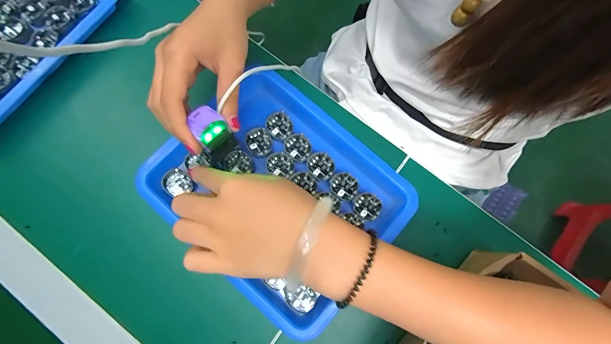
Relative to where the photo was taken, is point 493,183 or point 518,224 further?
point 518,224

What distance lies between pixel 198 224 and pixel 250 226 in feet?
0.133

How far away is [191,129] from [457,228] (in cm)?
26.8

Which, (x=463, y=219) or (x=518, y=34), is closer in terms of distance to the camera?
(x=518, y=34)

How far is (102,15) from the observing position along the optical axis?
1.113 feet

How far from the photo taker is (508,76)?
0.570 feet

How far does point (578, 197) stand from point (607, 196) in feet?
0.227

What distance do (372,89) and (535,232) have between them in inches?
39.70

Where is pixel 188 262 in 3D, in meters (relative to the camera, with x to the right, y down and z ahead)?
(-0.082, 0.064, 0.228)

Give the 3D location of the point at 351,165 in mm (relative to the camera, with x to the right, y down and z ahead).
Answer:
(45, -6, 317)

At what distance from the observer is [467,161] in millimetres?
376

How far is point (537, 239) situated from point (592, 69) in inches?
44.21

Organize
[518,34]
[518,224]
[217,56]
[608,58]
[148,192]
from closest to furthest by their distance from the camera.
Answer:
[608,58] → [518,34] → [217,56] → [148,192] → [518,224]

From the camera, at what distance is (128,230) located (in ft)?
1.035

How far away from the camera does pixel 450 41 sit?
198 mm

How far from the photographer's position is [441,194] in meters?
0.336

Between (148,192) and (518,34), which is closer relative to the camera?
(518,34)

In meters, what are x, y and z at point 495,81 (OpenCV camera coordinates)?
(0.105, -0.050, 0.179)

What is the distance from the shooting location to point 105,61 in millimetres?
360

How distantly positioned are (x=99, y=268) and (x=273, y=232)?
194 mm

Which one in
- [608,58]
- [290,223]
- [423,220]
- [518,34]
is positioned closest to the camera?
[608,58]

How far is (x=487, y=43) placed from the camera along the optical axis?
0.567 ft

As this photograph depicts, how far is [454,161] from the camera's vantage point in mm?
378
